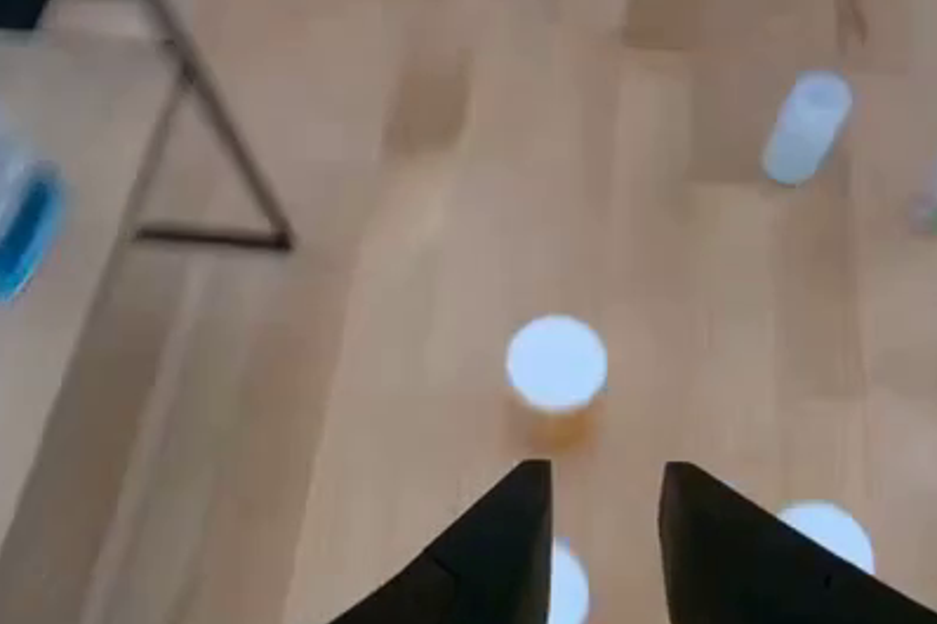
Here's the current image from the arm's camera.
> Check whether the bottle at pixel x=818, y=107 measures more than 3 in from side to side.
No.
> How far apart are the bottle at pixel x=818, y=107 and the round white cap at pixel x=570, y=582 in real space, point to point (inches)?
Approx. 11 in.
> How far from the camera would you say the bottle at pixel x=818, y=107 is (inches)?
Approx. 16 in.
